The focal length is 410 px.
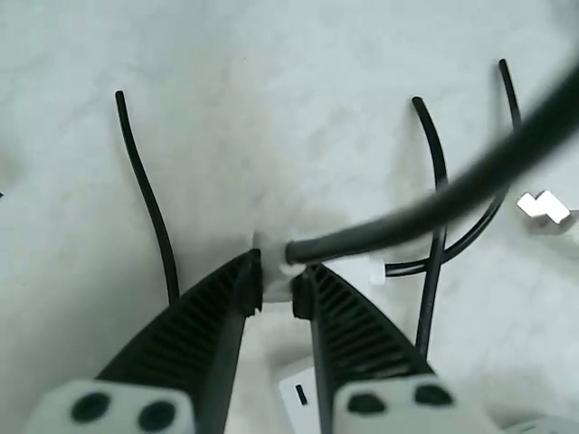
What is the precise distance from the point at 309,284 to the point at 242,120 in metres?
0.10

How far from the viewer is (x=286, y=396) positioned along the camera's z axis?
160 millimetres

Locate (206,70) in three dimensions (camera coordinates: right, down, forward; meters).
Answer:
(-0.038, -0.068, 0.201)

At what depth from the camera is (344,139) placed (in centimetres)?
19.1

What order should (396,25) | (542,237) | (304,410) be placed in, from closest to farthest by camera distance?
(304,410) < (542,237) < (396,25)

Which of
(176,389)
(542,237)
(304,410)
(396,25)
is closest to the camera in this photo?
(176,389)

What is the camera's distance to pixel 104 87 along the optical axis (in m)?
0.20

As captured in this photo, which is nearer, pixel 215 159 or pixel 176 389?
pixel 176 389

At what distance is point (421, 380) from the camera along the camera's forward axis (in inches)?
3.15

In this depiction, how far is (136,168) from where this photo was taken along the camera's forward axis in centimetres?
18.5

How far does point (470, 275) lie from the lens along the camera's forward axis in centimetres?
17.6

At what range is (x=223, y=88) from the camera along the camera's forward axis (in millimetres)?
198

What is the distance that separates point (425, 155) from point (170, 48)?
134 mm

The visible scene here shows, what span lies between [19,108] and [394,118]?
178 millimetres

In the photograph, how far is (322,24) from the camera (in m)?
0.20

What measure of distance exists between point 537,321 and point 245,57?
177 millimetres

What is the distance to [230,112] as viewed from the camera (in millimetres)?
195

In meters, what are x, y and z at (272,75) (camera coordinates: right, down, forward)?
(-0.006, -0.066, 0.199)

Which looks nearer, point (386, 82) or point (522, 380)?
point (522, 380)

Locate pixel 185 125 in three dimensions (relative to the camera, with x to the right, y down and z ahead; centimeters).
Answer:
(-4.7, -4.0, 19.4)

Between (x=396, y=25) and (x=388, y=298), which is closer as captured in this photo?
(x=388, y=298)

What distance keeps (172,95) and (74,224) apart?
0.07m

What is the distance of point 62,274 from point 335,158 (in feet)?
0.42
